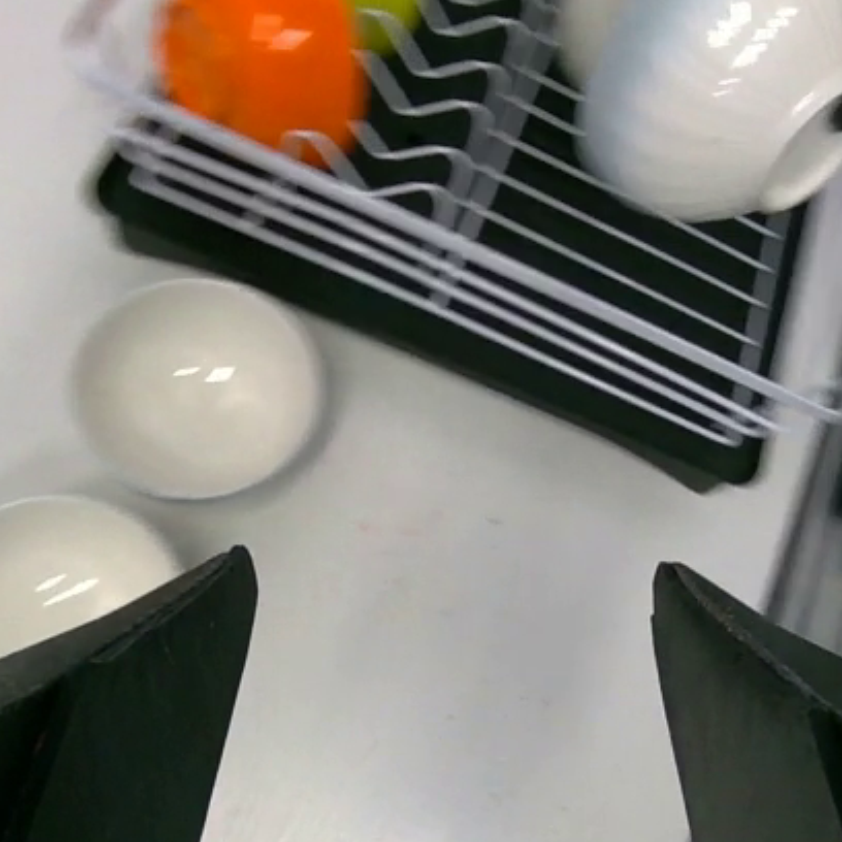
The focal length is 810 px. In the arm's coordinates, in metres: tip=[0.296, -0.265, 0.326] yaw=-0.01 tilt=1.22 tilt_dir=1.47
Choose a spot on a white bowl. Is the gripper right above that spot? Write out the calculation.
White bowl: pixel (201, 372)
Going straight down, the gripper lands at: (338, 691)
Offset right in the picture ≈ -0.088 m
Offset up in the picture ≈ 0.162 m
Picture right, in the arm's axes = (cos(yaw), sin(yaw)) = (cos(-0.01), sin(-0.01)) = (1.000, -0.010)
Picture up, in the arm's axes = (-sin(yaw), cos(yaw)) = (0.010, 1.000)
Move = offset right × picture right + offset up × picture up = -0.088 × (1.000, -0.010) + 0.162 × (0.010, 1.000) = (-0.086, 0.163) m
New position = tip + move = (0.296, -0.265) + (-0.086, 0.163) = (0.210, -0.102) m
Distance to move = √((-0.086)² + 0.163²) = 0.184 m
Lined up (within 0.02 m)? 0.184 ≥ 0.02, so no
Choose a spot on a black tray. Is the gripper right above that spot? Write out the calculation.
Black tray: pixel (159, 228)
Going straight down, the gripper lands at: (338, 691)
Offset right in the picture ≈ -0.116 m
Offset up in the picture ≈ 0.235 m
Picture right, in the arm's axes = (cos(yaw), sin(yaw)) = (cos(-0.01), sin(-0.01)) = (1.000, -0.010)
Picture up, in the arm's axes = (-sin(yaw), cos(yaw)) = (0.010, 1.000)
Move = offset right × picture right + offset up × picture up = -0.116 × (1.000, -0.010) + 0.235 × (0.010, 1.000) = (-0.114, 0.236) m
New position = tip + move = (0.296, -0.265) + (-0.114, 0.236) = (0.182, -0.029) m
Distance to move = √((-0.114)² + 0.236²) = 0.262 m
Lined up (within 0.02 m)? 0.262 ≥ 0.02, so no
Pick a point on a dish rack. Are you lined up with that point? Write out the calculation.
Dish rack: pixel (673, 310)
Going straight down, the gripper lands at: (338, 691)
Offset right in the picture ≈ 0.183 m
Offset up in the picture ≈ 0.229 m
Picture right, in the arm's axes = (cos(yaw), sin(yaw)) = (cos(-0.01), sin(-0.01)) = (1.000, -0.010)
Picture up, in the arm's axes = (-sin(yaw), cos(yaw)) = (0.010, 1.000)
Move = offset right × picture right + offset up × picture up = 0.183 × (1.000, -0.010) + 0.229 × (0.010, 1.000) = (0.185, 0.227) m
New position = tip + move = (0.296, -0.265) + (0.185, 0.227) = (0.481, -0.038) m
Distance to move = √(0.185² + 0.227²) = 0.293 m
Lined up (within 0.02 m)? 0.293 ≥ 0.02, so no
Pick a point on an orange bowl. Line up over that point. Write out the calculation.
Orange bowl: pixel (254, 52)
Going straight down, the gripper lands at: (338, 691)
Offset right in the picture ≈ -0.068 m
Offset up in the picture ≈ 0.265 m
Picture right, in the arm's axes = (cos(yaw), sin(yaw)) = (cos(-0.01), sin(-0.01)) = (1.000, -0.010)
Picture up, in the arm's axes = (-sin(yaw), cos(yaw)) = (0.010, 1.000)
Move = offset right × picture right + offset up × picture up = -0.068 × (1.000, -0.010) + 0.265 × (0.010, 1.000) = (-0.065, 0.266) m
New position = tip + move = (0.296, -0.265) + (-0.065, 0.266) = (0.231, 0.001) m
Distance to move = √((-0.065)² + 0.266²) = 0.274 m
Lined up before moving (within 0.02 m)? 0.274 ≥ 0.02, so no
